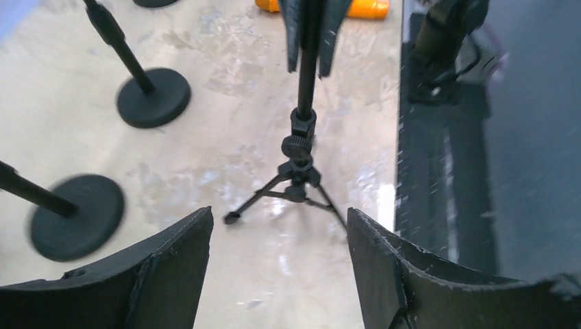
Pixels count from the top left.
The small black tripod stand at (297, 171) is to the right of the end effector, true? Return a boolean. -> True
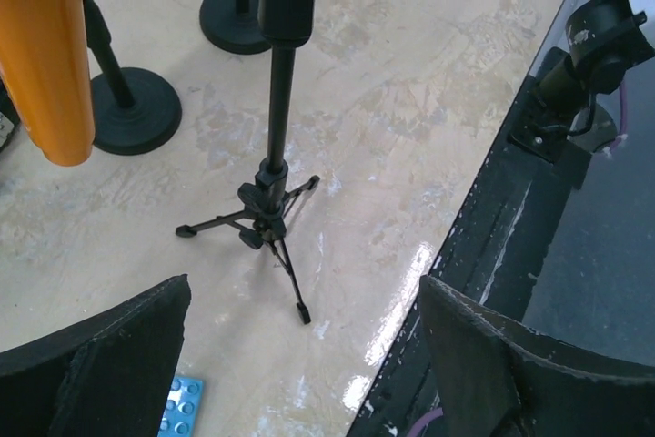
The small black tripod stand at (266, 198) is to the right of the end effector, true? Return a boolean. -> False
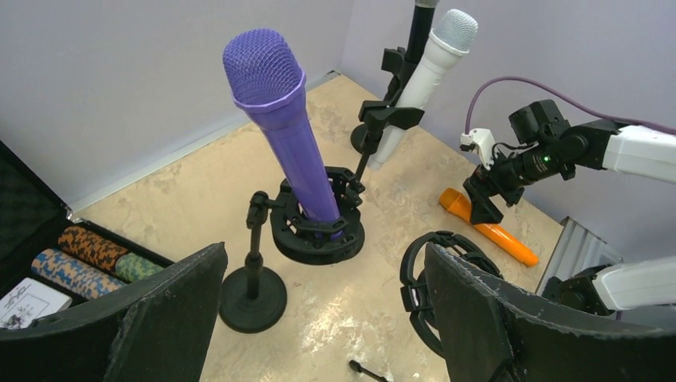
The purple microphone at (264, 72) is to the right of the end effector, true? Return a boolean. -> False
